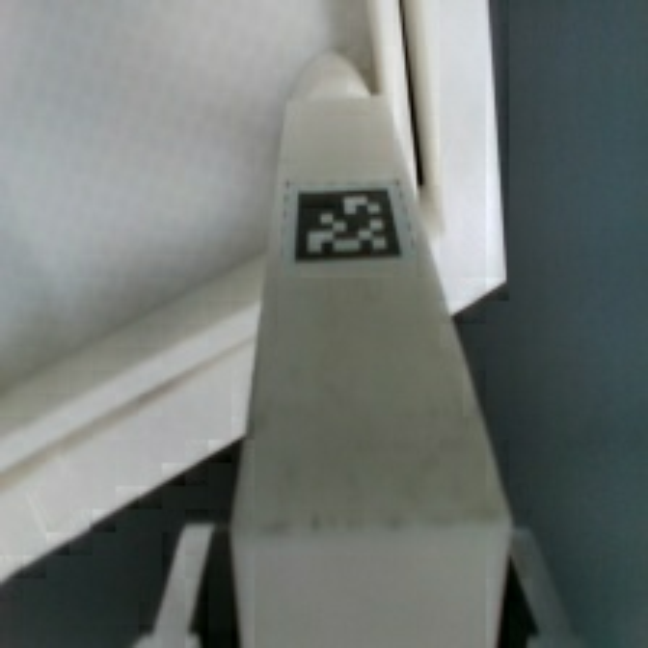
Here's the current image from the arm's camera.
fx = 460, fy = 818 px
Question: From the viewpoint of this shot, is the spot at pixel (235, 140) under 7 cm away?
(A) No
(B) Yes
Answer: (A)

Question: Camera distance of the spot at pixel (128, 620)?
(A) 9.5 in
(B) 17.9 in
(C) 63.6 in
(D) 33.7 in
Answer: (A)

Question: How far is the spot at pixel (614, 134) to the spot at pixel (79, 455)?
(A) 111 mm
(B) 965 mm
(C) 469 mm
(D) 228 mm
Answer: (D)

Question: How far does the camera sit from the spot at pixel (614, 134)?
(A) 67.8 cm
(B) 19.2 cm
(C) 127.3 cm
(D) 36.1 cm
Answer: (B)

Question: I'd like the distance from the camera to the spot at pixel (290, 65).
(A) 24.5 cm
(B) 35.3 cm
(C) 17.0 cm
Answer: (C)

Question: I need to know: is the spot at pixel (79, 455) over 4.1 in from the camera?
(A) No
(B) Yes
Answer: (B)

